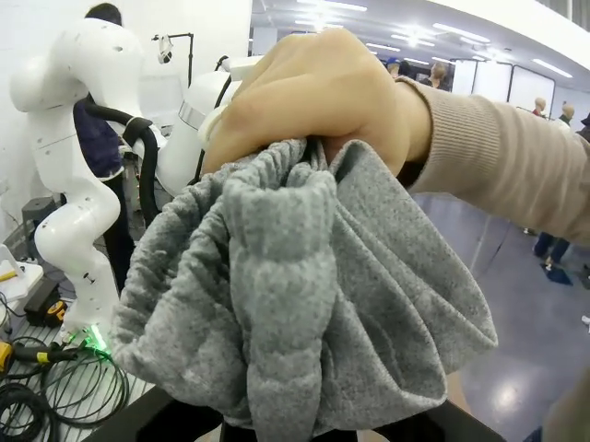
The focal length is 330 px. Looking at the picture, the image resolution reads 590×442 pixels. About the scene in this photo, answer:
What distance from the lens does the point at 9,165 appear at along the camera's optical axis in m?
2.112

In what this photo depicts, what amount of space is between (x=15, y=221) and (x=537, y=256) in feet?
16.555

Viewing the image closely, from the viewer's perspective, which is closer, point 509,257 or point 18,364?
point 18,364

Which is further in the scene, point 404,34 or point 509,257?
point 404,34

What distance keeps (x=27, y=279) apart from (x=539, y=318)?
297.3cm

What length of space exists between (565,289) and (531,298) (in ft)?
1.824

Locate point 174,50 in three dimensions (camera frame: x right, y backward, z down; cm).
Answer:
(-88.9, -211.8, -136.4)

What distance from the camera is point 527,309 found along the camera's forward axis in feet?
6.799

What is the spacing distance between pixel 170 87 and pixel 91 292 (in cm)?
205.1

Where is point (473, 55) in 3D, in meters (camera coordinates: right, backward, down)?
(3.286, -4.947, -3.290)

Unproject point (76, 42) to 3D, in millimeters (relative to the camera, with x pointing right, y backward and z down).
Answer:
(-350, -391, -307)

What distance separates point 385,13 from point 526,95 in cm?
245.6

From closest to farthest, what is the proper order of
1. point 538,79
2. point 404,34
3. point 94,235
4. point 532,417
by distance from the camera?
point 94,235 < point 532,417 < point 538,79 < point 404,34

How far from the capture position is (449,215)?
3.543 metres

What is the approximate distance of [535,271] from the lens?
2.566 metres

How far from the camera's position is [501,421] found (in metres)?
1.290

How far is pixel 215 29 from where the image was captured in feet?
10.785

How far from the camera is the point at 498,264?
2635 millimetres

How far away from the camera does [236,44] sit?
11.153 feet

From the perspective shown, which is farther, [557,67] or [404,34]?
[404,34]

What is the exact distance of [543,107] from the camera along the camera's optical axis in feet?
9.842

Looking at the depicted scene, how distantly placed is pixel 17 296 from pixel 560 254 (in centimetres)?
392.9

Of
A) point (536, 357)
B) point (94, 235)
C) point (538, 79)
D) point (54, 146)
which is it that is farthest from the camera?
point (538, 79)
